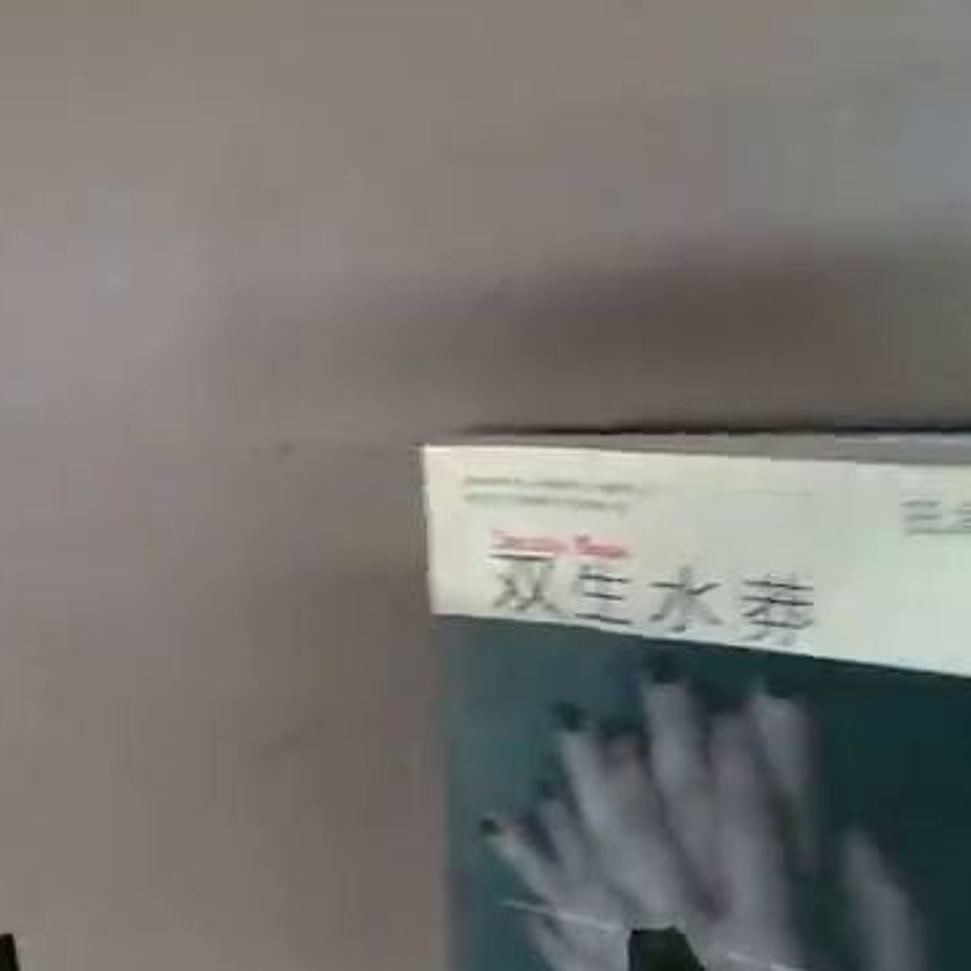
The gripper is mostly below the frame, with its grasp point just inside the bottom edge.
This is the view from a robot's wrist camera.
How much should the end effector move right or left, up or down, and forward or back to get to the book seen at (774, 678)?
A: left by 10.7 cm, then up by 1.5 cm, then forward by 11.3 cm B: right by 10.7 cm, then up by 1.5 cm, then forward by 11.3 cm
B
